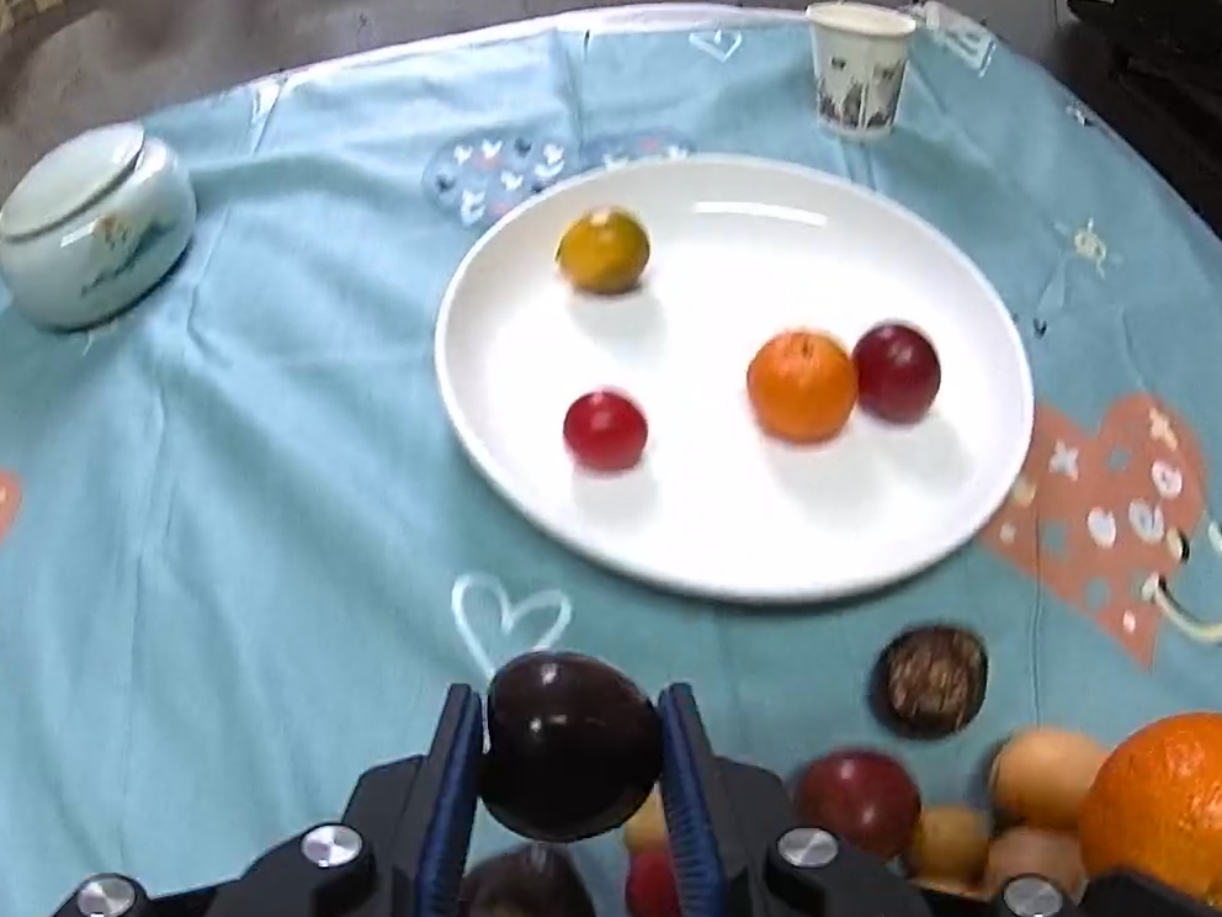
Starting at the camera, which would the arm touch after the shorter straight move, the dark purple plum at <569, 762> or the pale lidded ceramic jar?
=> the dark purple plum
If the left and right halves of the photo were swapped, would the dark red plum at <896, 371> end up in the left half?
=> yes
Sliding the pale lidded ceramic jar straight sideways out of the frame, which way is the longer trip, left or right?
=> right
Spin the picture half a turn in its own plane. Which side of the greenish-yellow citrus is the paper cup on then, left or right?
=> left
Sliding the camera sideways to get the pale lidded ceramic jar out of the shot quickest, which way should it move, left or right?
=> right
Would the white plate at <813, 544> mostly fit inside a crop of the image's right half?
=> yes
